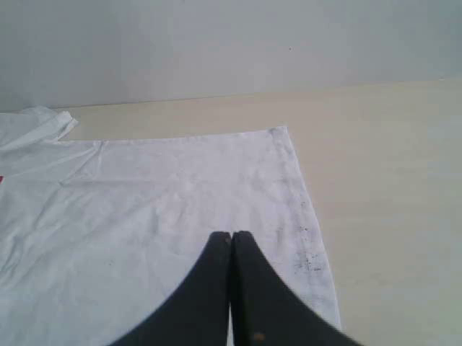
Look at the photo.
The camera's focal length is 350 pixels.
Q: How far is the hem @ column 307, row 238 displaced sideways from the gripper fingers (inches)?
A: right by 3.2 inches
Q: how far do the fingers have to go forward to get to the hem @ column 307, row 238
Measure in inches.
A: 8.2 inches
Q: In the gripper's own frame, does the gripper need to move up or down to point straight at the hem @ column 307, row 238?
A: down
